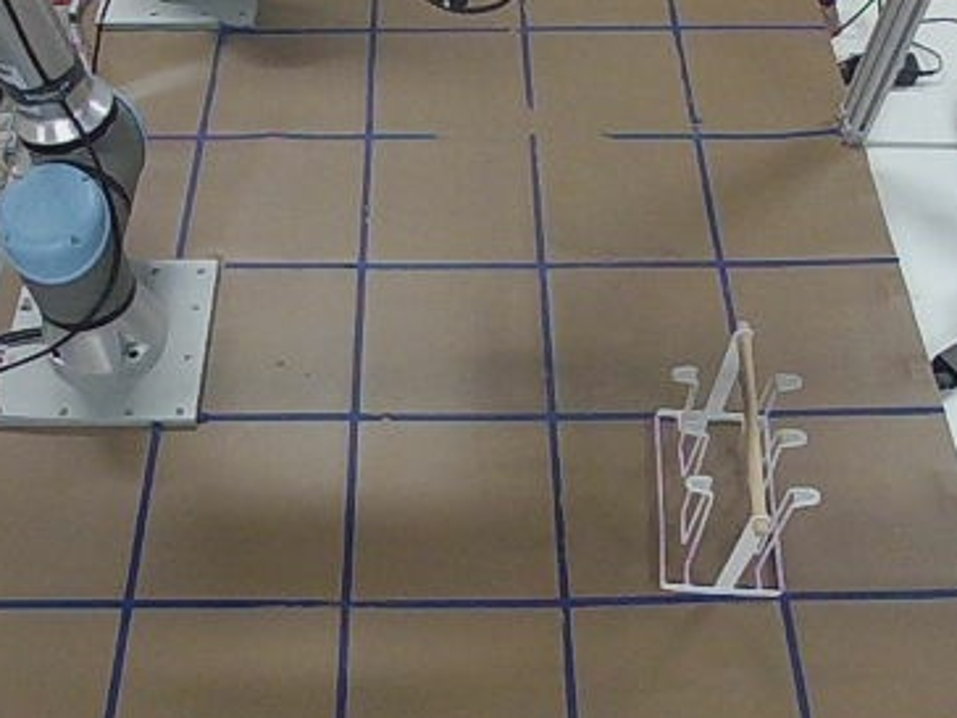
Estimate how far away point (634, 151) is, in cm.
139.9
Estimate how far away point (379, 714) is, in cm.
100.0
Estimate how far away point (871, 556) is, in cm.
108.3
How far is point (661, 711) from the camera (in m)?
1.00
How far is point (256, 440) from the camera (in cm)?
116.5
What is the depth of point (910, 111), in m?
1.54
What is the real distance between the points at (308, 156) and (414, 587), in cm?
68.6
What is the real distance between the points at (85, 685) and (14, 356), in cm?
44.1
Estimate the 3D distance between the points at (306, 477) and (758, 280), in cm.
64.5
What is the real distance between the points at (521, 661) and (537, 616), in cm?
5.3
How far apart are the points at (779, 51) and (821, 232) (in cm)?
37.8
